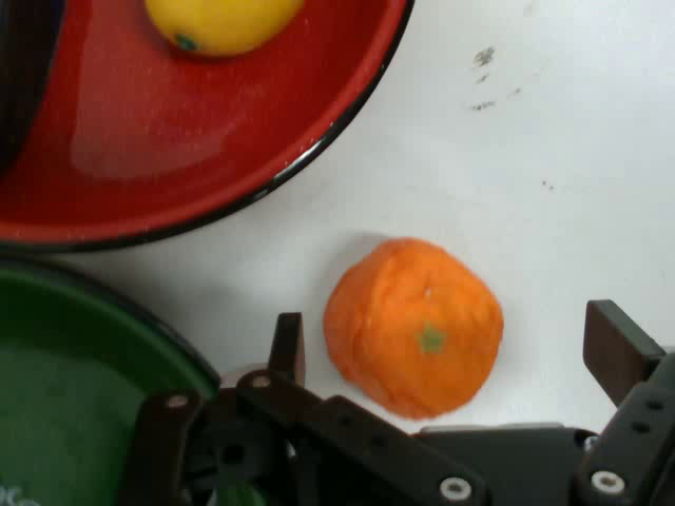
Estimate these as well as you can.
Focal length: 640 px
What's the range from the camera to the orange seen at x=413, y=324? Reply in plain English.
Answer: The picture puts the orange seen at x=413, y=324 at a depth of 21.6 centimetres.
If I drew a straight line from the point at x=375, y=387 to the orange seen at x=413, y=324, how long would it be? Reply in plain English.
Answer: The distance of the point at x=375, y=387 from the orange seen at x=413, y=324 is about 2.7 centimetres.
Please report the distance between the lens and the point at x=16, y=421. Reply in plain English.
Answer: The point at x=16, y=421 is at a depth of 23.0 centimetres.
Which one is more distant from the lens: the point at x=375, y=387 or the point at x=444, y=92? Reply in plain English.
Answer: Comparing the point at x=444, y=92 and the point at x=375, y=387, the more distant object is the point at x=444, y=92.
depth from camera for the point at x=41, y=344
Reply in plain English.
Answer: In camera coordinates, the point at x=41, y=344 has a depth of 23.0 centimetres.
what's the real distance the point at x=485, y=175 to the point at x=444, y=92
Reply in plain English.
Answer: Between the point at x=485, y=175 and the point at x=444, y=92, the distance is 3.9 centimetres.
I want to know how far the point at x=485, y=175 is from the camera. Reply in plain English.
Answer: From the look of it, the point at x=485, y=175 is 26.5 centimetres from the camera.
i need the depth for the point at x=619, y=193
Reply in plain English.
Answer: The distance between the lens and the point at x=619, y=193 is 26.9 centimetres.
